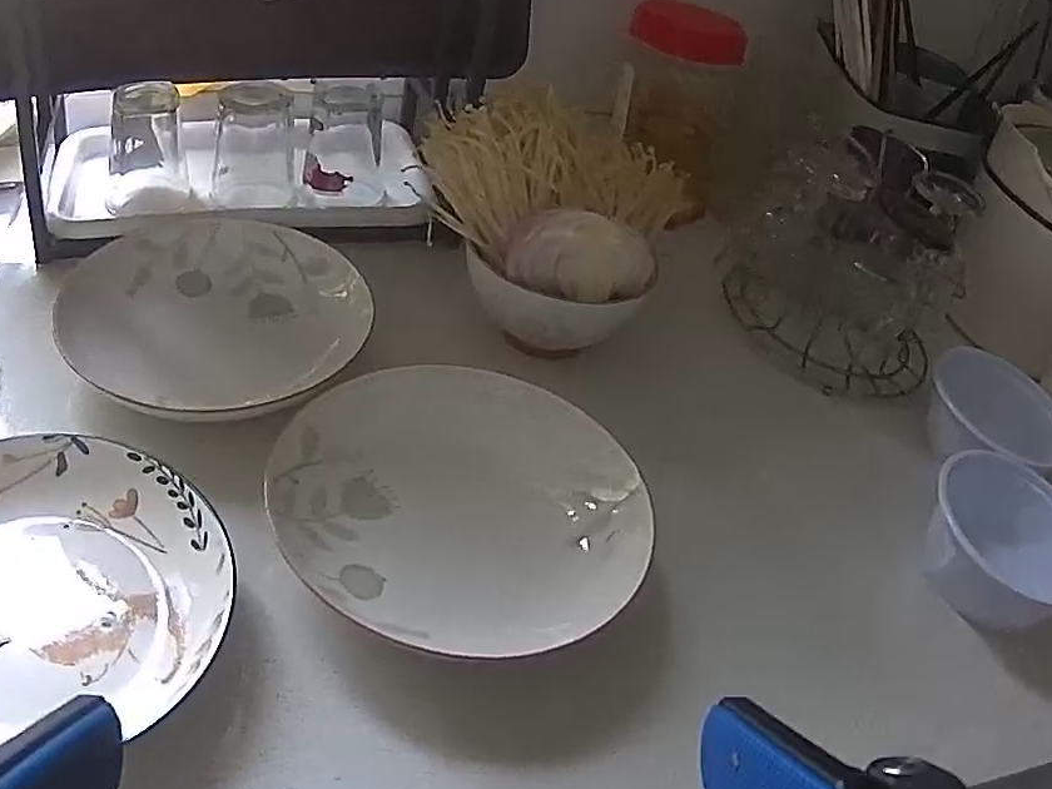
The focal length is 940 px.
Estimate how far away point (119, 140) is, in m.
0.607
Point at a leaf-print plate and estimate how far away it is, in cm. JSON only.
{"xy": [453, 509], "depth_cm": 47.1}
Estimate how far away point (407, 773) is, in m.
0.377
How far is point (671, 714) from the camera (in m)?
0.410
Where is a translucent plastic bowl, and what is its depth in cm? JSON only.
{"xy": [982, 401], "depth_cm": 58.7}
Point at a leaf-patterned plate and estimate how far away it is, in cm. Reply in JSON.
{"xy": [36, 570], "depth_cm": 40.9}
